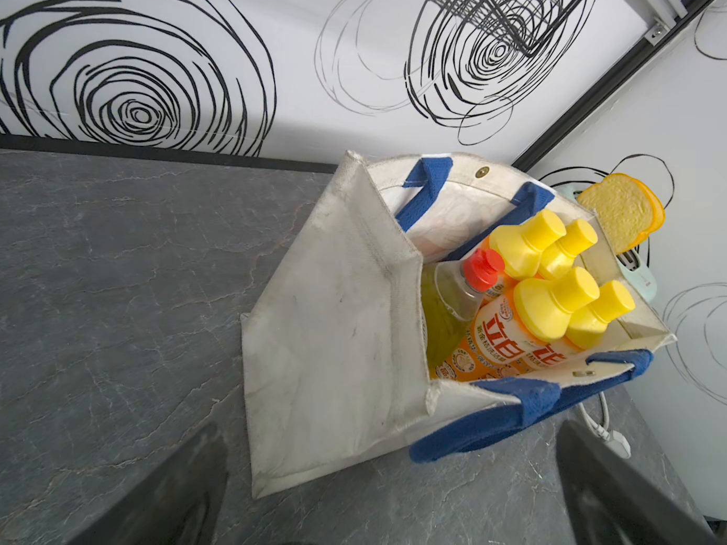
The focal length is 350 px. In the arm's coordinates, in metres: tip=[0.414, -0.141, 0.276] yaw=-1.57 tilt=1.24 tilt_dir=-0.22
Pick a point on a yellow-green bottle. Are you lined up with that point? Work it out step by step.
Yellow-green bottle: pixel (440, 309)
Spot straight below the gripper: (203, 515)
Gap right in the picture ≈ 0.131 m
Gap up in the picture ≈ 0.134 m
Picture right, in the arm's axes = (cos(yaw), sin(yaw)) = (cos(-1.57), sin(-1.57)) = (0.001, -1.000)
Picture up, in the arm's axes = (-sin(yaw), cos(yaw)) = (1.000, 0.001)
Move = gap right * picture right + gap up * picture up = 0.131 * (0.001, -1.000) + 0.134 * (1.000, 0.001) = (0.134, -0.131) m
Goal = tip + move = (0.414, -0.141) + (0.134, -0.131) = (0.548, -0.272) m
Distance to move = sqrt(0.134^2 + (-0.131)^2) = 0.187 m
Lined up (within 0.02 m)? 0.187 >= 0.02, so no
